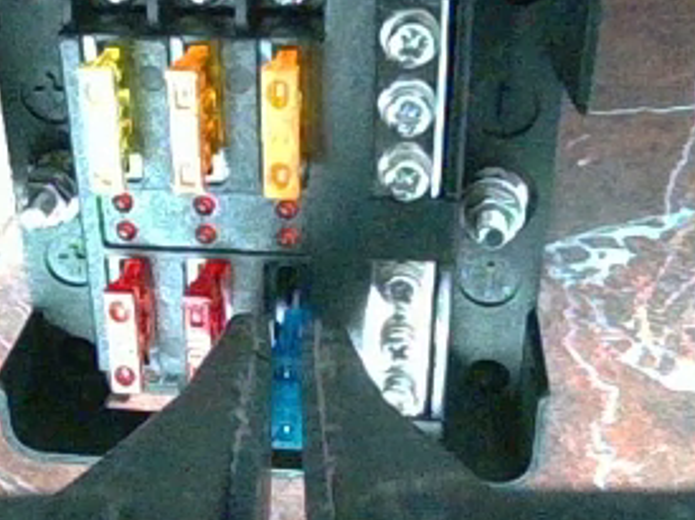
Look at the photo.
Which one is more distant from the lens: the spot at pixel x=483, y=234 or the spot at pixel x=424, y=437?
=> the spot at pixel x=483, y=234
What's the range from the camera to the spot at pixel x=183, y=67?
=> around 0.132 m
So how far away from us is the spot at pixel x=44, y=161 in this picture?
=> around 0.157 m
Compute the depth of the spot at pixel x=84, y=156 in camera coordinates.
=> around 0.145 m
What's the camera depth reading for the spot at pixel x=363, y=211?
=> around 0.145 m
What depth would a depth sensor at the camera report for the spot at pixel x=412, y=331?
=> around 0.155 m
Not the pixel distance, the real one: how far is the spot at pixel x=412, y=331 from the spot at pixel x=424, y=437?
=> around 0.057 m
